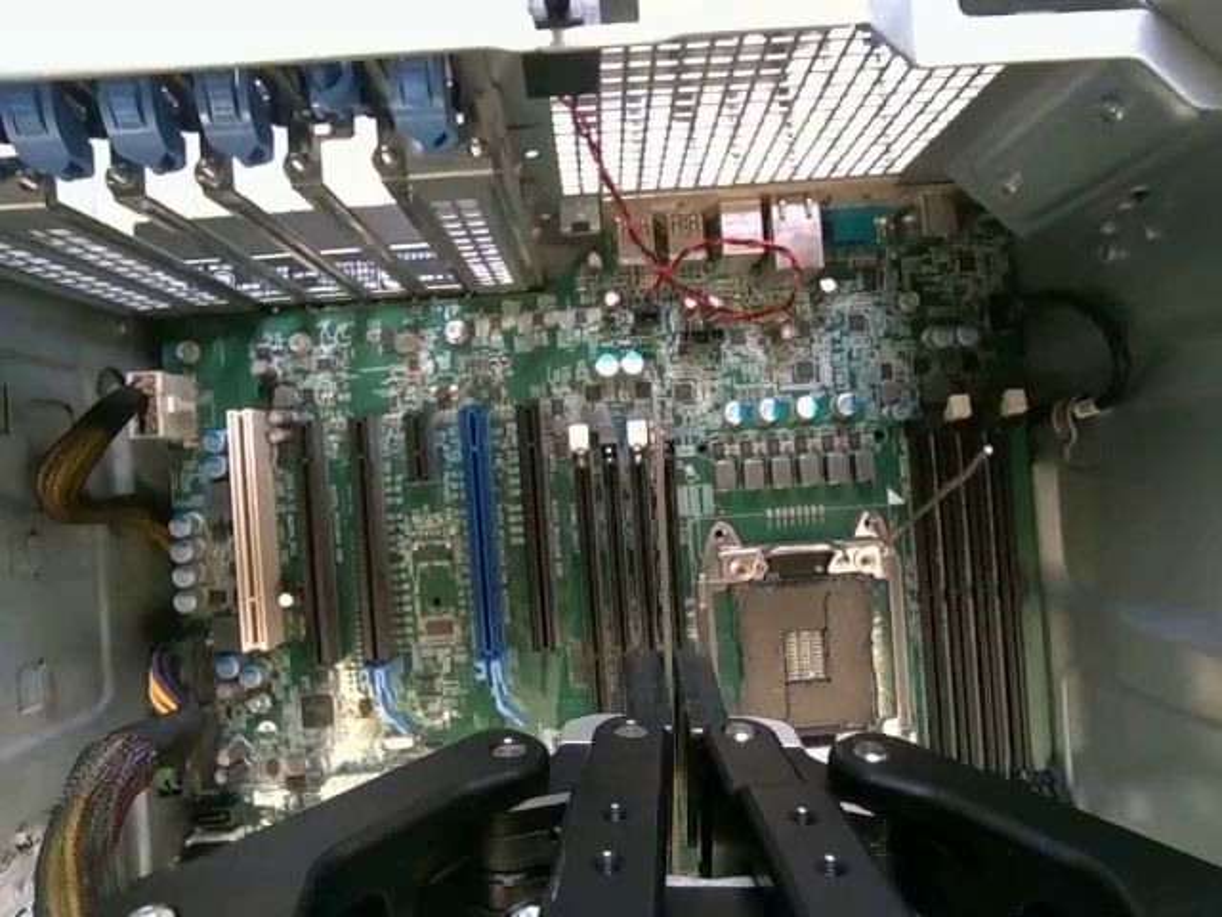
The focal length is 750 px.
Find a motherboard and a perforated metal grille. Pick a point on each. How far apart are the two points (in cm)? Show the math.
Motherboard: pixel (451, 505), depth ~ 28.1 cm
Perforated metal grille: pixel (821, 104), depth ~ 19.1 cm
Offset in the image plane ~ 15.6 cm
Depth offset = 28.1 - 19.1 = 9.0 cm
Straight-line distance = sqrt(offset in the image plane**2 + depth offset**2) = sqrt(15.6**2 + 9.0**2) = 18.0 cm
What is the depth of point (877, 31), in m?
0.134
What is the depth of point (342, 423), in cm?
28.2
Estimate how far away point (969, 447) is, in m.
0.279
